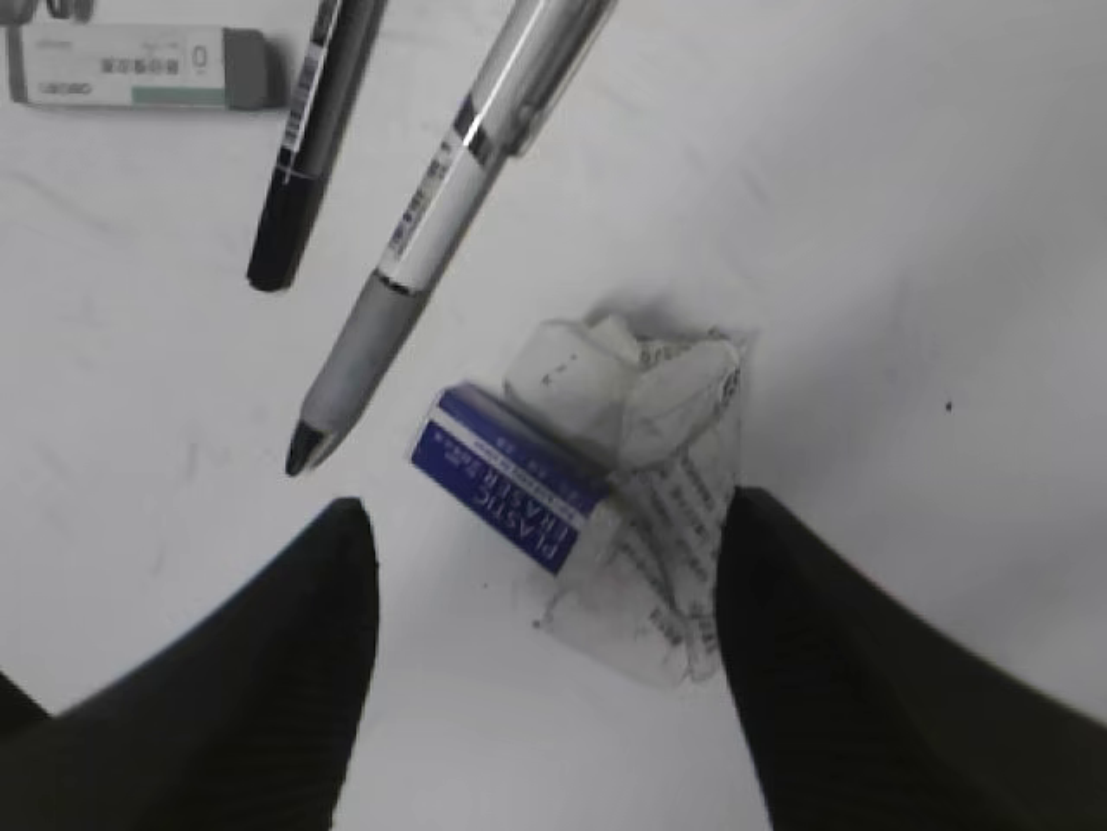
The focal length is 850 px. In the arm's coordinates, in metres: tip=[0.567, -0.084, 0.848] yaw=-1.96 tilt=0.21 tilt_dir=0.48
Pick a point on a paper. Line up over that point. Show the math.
Paper: pixel (666, 450)
Spot straight below the gripper: (593, 411)
Error right in the image ≈ 0.016 m
Error up in the image ≈ -0.002 m
Image right, in the arm's axes = (cos(yaw), sin(yaw)) = (cos(-1.96), sin(-1.96)) = (-0.379, -0.925)
Image up, in the arm's axes = (-sin(yaw), cos(yaw)) = (0.925, -0.379)
Move = error right * image right + error up * image up = 0.016 * (-0.379, -0.925) + (-0.002) * (0.925, -0.379) = (-0.008, -0.014) m
New position = tip + move = (0.567, -0.084) + (-0.008, -0.014) = (0.559, -0.098) m
Distance to move = sqrt((-0.008)^2 + (-0.014)^2) = 0.016 m
Lined up to begin with (within 0.02 m)? 0.016 < 0.02, so yes
